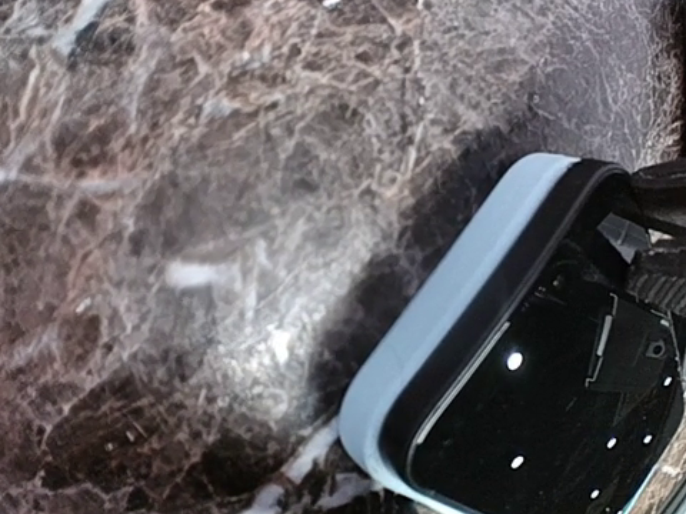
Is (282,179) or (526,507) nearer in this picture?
(282,179)

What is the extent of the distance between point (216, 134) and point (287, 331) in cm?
3.2

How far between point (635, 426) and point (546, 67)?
0.097 meters

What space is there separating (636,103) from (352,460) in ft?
0.390

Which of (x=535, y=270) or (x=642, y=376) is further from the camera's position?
(x=642, y=376)

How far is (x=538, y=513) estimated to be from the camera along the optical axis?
100mm

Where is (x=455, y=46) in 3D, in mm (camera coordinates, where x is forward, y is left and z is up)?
(81, -20, 38)

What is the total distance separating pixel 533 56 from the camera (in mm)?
92

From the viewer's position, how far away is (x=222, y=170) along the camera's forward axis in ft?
0.217

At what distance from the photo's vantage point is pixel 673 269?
74 millimetres

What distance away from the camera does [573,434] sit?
95mm

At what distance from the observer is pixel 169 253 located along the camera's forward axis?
0.213 ft

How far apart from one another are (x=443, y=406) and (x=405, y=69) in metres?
0.055

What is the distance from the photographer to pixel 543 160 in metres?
0.087

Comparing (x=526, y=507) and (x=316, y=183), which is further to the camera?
(x=526, y=507)

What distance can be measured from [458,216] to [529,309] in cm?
2.3

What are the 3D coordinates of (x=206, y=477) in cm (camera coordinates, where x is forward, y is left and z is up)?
(7.5, 2.3, -3.7)

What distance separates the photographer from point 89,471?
0.210 ft

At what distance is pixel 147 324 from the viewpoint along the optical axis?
0.214ft

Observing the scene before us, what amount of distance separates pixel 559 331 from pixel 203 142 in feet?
0.221

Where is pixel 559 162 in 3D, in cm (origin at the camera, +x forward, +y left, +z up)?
(8.5, -4.0, 1.8)
